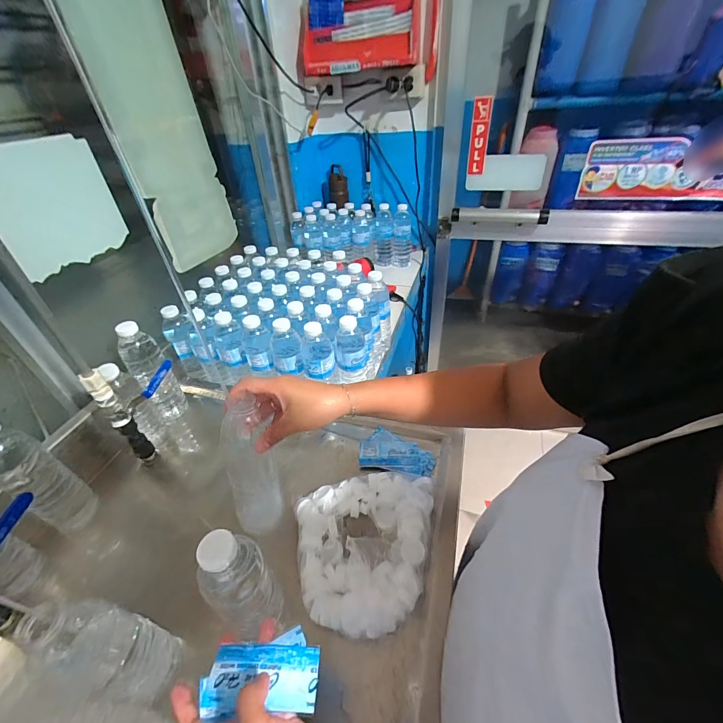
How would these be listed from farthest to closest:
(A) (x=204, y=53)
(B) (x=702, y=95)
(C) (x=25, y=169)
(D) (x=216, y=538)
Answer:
1. (B) (x=702, y=95)
2. (A) (x=204, y=53)
3. (C) (x=25, y=169)
4. (D) (x=216, y=538)

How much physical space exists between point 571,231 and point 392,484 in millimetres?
1062

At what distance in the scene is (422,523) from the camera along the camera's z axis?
1.538ft

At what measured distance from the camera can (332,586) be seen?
1.411ft

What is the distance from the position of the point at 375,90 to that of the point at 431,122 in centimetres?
20.3

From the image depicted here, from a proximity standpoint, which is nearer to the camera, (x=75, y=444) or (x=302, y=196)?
(x=75, y=444)

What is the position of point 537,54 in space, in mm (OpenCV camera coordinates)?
(769, -1338, 1485)

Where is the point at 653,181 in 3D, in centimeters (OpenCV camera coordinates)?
(84.0, -51.8, 98.0)

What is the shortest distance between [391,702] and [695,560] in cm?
31.8

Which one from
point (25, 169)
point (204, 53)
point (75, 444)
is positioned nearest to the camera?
point (25, 169)

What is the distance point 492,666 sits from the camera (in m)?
0.244

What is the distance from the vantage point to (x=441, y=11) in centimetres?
82.6

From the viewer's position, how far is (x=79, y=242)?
556 millimetres

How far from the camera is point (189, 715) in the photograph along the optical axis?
0.936 feet

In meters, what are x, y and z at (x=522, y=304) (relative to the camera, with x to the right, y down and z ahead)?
(1.054, -0.373, 2.229)

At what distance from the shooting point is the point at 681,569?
0.252m

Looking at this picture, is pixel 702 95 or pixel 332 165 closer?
pixel 332 165

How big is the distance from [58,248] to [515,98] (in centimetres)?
214.1

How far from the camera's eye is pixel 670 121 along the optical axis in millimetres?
1711

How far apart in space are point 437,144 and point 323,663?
4.375ft

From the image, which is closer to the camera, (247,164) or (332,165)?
(247,164)

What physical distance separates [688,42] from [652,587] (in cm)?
239.1

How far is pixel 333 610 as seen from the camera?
40.0 cm
